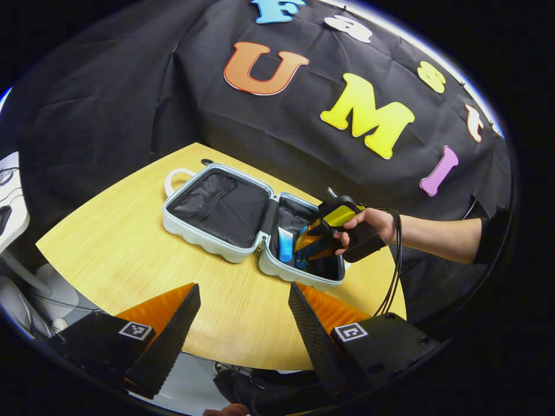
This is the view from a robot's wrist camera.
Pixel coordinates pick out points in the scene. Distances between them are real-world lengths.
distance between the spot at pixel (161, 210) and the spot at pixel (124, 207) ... 94 mm.
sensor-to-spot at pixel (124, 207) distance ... 304 mm.
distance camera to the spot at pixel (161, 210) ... 362 mm.
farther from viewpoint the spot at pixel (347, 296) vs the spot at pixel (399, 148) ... The spot at pixel (399, 148).
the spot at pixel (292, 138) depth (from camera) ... 666 mm.
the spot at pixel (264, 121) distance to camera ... 637 mm.
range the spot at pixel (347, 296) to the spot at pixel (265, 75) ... 882 mm.
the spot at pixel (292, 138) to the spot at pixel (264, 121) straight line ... 134 mm.
